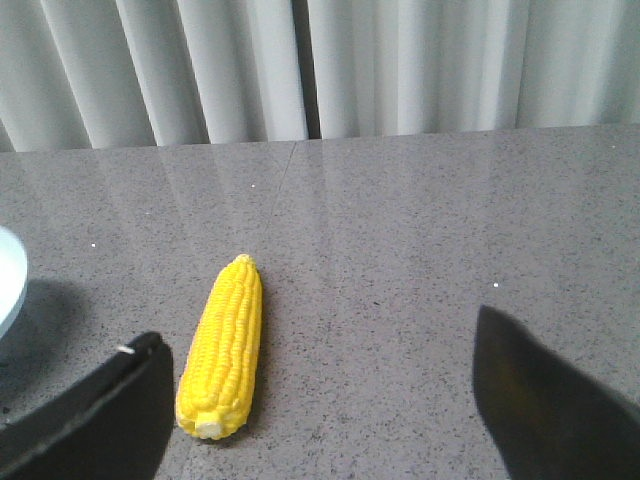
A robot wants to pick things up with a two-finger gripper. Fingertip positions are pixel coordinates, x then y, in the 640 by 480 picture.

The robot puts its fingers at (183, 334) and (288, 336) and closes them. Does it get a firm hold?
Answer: Yes

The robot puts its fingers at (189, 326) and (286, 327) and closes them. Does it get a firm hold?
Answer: Yes

